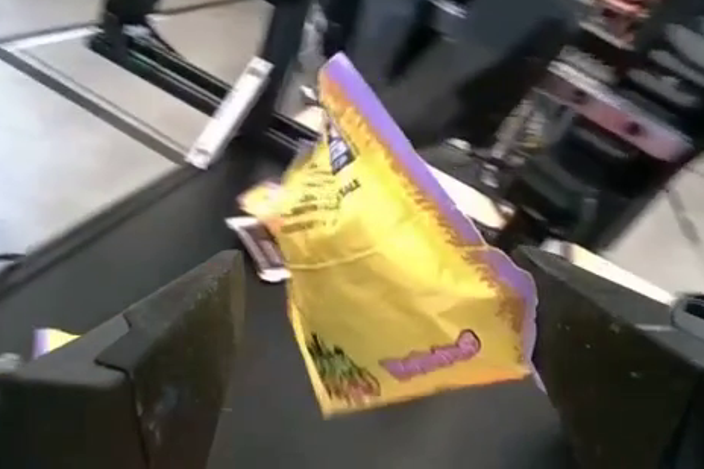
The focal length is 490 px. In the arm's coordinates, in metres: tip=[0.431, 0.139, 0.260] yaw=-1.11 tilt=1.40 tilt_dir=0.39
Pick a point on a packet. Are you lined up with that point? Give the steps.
Packet: pixel (411, 299)
Spot straight below the gripper: (375, 276)
Gap right in the picture: about 0.004 m
Gap up in the picture: about -0.013 m
Picture right, in the arm's axes = (cos(yaw), sin(yaw)) = (cos(-1.11), sin(-1.11)) = (0.445, -0.896)
Picture up, in the arm's axes = (-sin(yaw), cos(yaw)) = (0.896, 0.445)
Move = gap right * picture right + gap up * picture up = 0.004 * (0.445, -0.896) + (-0.013) * (0.896, 0.445) = (-0.010, -0.009) m
Target = tip + move = (0.431, 0.139) + (-0.010, -0.009) = (0.421, 0.130) m
Length of the move = sqrt((-0.010)^2 + (-0.009)^2) = 0.013 m
Lined up (within 0.02 m)? 0.013 < 0.02, so yes
